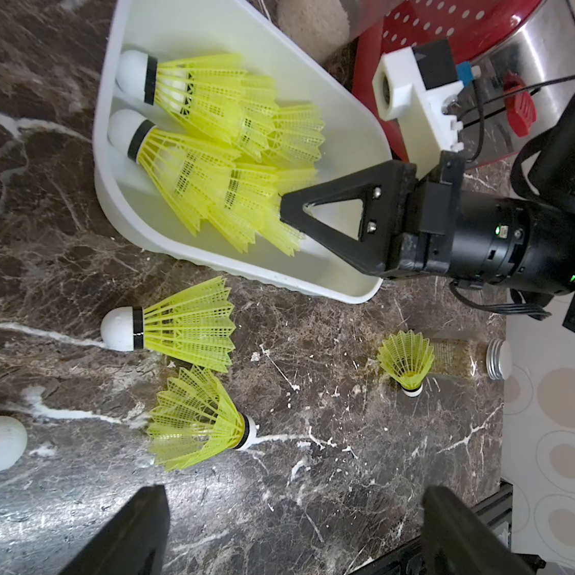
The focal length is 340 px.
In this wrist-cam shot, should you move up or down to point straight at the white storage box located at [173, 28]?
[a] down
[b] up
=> b
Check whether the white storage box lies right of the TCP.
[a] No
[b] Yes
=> a
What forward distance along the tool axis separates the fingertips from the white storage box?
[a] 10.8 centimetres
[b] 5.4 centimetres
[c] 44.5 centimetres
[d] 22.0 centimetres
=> d
